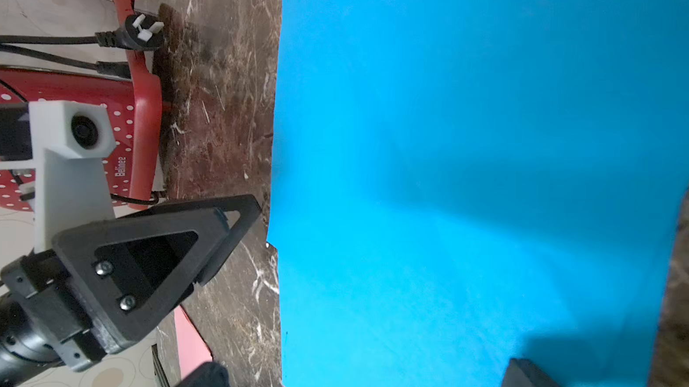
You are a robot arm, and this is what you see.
Operator: Which gripper-frame move puts the fingers right at the blue sheet located at [503, 90], in millimeters? A rough figure will do. Digits only. Use signs: + is right and down and forward.
Robot: (43, -77, 36)
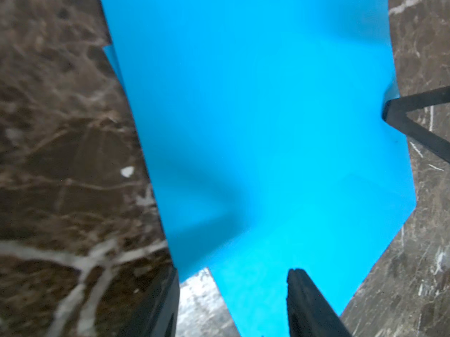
Operator: Which gripper-frame move puts the fingers right at the blue sheet located at [247, 15], in millimeters? A rough figure will do. Digits only. Count right and down and forward as positive.
Robot: (7, -87, 58)
